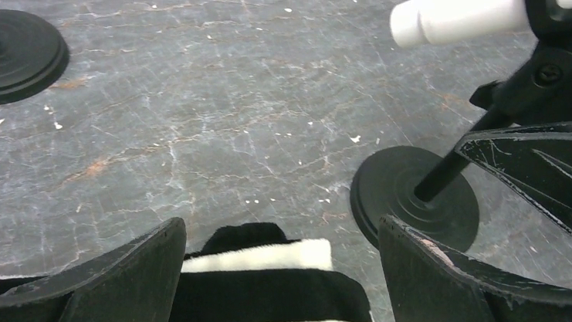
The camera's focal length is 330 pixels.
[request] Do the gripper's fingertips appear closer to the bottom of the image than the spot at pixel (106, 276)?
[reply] no
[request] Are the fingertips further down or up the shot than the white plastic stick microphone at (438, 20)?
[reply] down
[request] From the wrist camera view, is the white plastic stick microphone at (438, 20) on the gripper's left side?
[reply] no
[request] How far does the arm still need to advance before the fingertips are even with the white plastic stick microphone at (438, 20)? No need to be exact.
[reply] ~4 in
